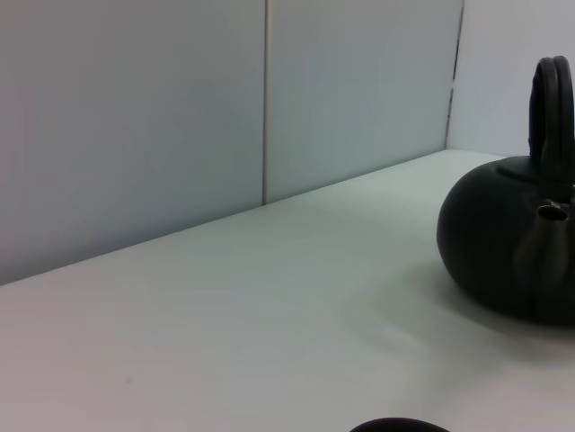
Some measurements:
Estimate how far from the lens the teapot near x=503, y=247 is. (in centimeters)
approx. 31.6 centimetres
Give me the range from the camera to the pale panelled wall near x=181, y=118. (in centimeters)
approx. 45.8 centimetres
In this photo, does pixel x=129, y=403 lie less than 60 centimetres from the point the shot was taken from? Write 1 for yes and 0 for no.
1
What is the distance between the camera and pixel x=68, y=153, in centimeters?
approx. 39.4 centimetres
